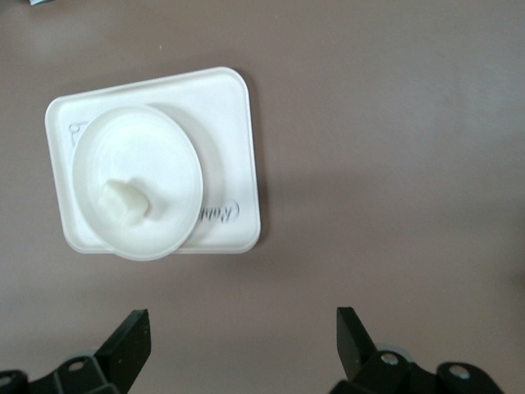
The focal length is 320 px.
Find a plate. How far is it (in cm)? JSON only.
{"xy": [155, 155], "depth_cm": 42.1}
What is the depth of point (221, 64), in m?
0.379
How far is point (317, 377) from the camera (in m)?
0.404
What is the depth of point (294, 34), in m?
0.350
